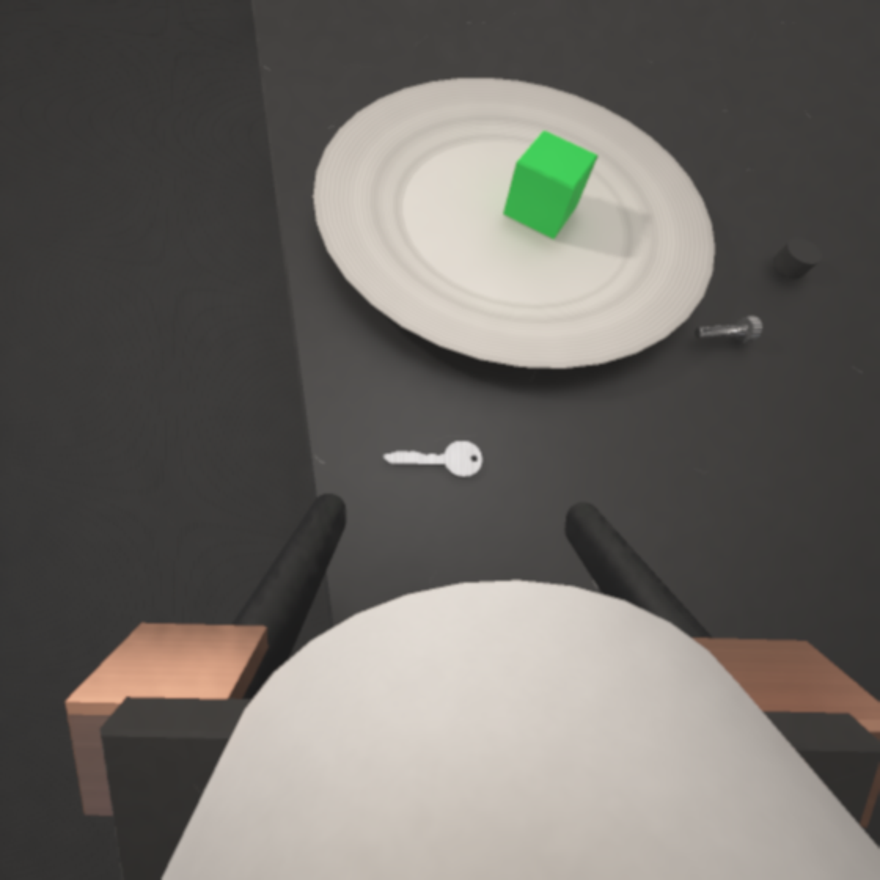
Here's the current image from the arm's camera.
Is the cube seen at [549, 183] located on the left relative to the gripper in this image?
Nope

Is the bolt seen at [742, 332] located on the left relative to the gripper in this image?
Nope

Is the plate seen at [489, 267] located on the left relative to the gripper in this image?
Nope

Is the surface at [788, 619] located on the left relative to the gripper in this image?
Nope

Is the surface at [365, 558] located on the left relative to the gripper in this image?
Yep

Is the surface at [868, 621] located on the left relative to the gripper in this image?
Nope

